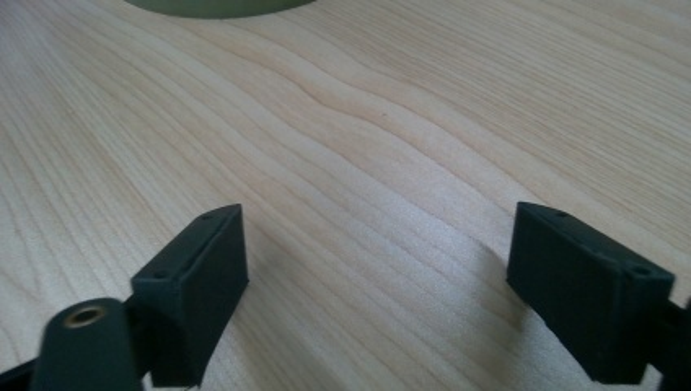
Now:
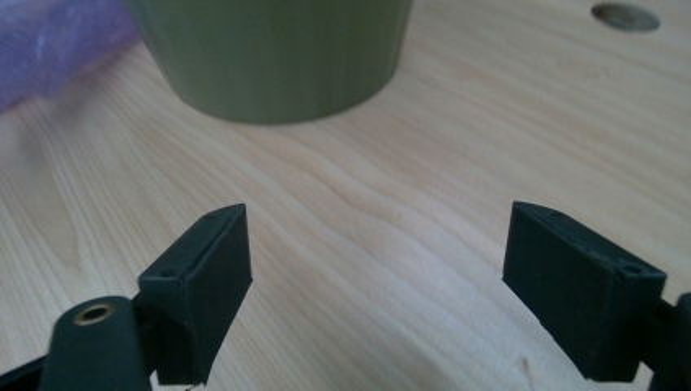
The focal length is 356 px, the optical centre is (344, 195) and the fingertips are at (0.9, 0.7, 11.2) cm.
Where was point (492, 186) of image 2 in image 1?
[500, 78]
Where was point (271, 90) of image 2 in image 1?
out of view
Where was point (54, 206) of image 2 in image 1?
out of view
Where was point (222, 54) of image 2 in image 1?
out of view
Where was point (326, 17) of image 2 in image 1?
out of view
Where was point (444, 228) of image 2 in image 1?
[441, 127]
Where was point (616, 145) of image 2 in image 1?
[655, 26]
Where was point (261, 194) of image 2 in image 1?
[212, 97]
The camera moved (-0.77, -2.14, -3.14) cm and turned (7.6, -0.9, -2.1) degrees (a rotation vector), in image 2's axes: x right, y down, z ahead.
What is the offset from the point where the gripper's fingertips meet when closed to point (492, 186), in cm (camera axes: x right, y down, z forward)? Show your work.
Same point in image 1: (500, 78)
Lens distortion: small
Without the rotation = (500, 78) rotated by (-7.6, 0.9, 2.1) degrees = (505, 133)
Parallax in y = 133 - 186 = -53 px
Pixels from centre = 133 - 195 = -62 px
Depth = (focal length * move down - pixels from centre * move ahead) / parallax = (356 * (-2.14) - (-62) * (-3.14)) / (-53) = (-761.84 - 194.68) / (-53) = -956.52 / (-53) = 18.0 cm
Right of the camera = (x - centre x) * depth / focal length = (492 - 344) * 18.0 / 356 = 7.5 cm
Down from the camera = (y - centre y) * depth / focal length = (186 - 195) * 18.0 / 356 = -0.5 cm
From the fingertips = (right, down, depth) - fingertips = (7.5, -0.5, 18.0) - (0.9, 0.7, 11.2) = (6.6, -1.2, 6.8) cm
Between the fingers? no
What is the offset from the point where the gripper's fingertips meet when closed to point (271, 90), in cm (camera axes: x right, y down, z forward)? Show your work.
Same point in image 1: out of view, so can't triangulate
Depth ≈ 18.4 cm
Right of the camera = (x - centre x) * depth / focal length = (271 - 344) * 18.4 / 356 = -3.8 cm
Down from the camera = (y - centre y) * depth / focal length = (90 - 195) * 18.4 / 356 = -5.4 cm
From the fingertips = (right, down, depth) - fingertips = (-3.8, -5.4, 18.4) - (0.9, 0.7, 11.2) = (-4.7, -6.1, 7.2) cm
Between the fingers? no
